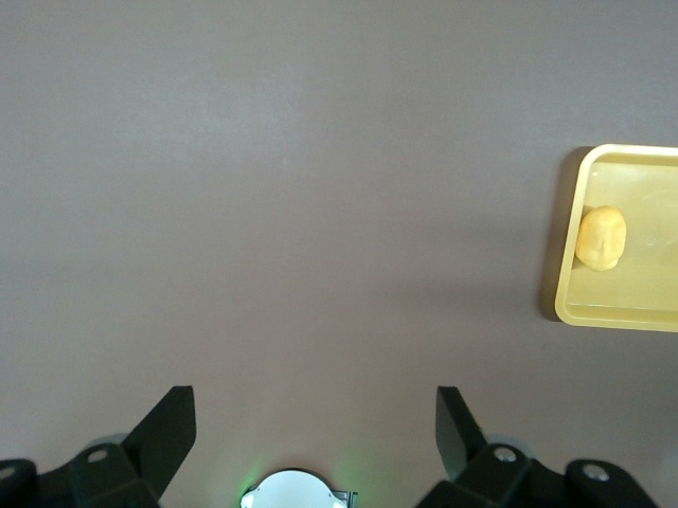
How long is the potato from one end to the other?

around 9.1 cm

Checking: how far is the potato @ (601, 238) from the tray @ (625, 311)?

Roughly 14.5 cm.

